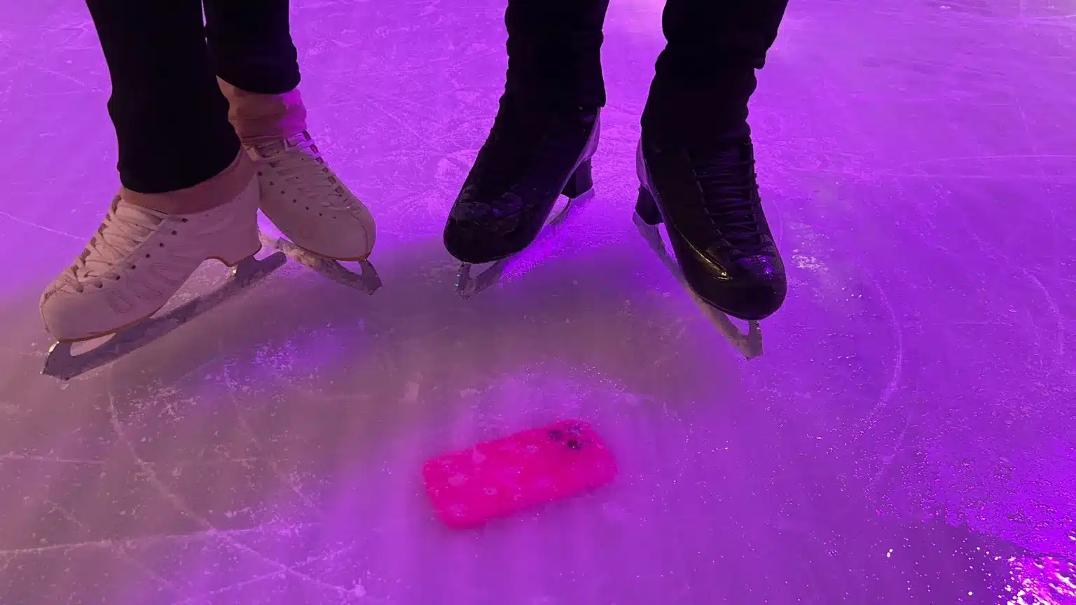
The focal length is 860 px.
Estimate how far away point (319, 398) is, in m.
0.75
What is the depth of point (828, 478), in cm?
70.3
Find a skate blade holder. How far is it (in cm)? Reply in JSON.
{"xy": [153, 325], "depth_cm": 76.1}
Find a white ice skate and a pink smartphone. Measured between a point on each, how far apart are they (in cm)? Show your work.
White ice skate: at (146, 276), depth ≈ 72.4 cm
Pink smartphone: at (517, 472), depth ≈ 69.3 cm
Offset in the image plane ≈ 35.0 cm
Depth offset = 72.4 − 69.3 = 3.1 cm
Straight-line distance = √(offset in the image plane² + depth offset²) = √(35.0² + 3.1²) = 35.1 cm
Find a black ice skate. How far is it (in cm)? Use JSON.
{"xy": [714, 230], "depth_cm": 76.7}
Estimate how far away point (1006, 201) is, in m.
1.02
